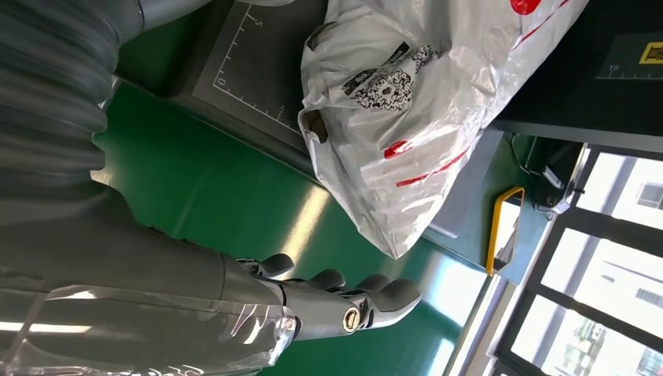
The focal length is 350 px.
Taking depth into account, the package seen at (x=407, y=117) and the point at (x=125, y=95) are 0.193 metres apart.
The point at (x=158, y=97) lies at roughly 0.245 metres from the camera.
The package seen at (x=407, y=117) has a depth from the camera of 0.226 metres.
